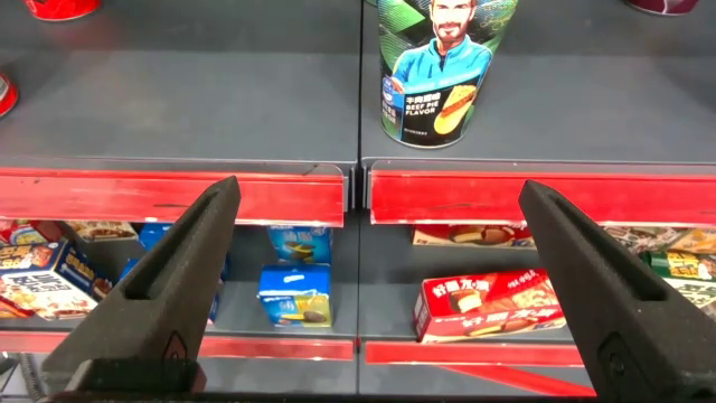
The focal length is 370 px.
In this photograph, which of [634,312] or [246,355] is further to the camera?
[246,355]

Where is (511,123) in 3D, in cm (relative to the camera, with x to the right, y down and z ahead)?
(11.7, -5.8, 27.2)

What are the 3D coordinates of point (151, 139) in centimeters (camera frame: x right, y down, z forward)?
(-15.3, -4.6, 27.1)

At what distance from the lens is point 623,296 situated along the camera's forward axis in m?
0.077

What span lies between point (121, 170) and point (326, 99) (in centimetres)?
16.1

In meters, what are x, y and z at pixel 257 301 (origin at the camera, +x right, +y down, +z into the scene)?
(-0.164, 0.168, 0.612)

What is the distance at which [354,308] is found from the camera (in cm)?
60.1

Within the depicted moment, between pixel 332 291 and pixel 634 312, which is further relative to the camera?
pixel 332 291

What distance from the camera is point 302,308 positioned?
0.527m

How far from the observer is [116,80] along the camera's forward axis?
316 mm

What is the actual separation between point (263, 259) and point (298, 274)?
17.6cm

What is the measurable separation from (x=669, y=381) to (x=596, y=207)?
0.720ft

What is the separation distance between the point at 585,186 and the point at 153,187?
0.301m

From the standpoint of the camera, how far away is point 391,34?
207 mm

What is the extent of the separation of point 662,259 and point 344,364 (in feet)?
1.666

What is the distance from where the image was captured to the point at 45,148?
10.46 inches

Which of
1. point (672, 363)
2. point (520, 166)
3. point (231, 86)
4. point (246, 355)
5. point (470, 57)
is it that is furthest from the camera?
point (246, 355)

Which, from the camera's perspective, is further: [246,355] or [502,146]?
[246,355]

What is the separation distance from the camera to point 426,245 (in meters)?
0.664

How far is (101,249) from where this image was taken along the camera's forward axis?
0.659 m

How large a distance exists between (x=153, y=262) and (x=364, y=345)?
0.544 m

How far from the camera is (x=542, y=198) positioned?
0.362 ft

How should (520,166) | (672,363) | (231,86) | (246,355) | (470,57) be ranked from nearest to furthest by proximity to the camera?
(672,363) → (470,57) → (520,166) → (231,86) → (246,355)
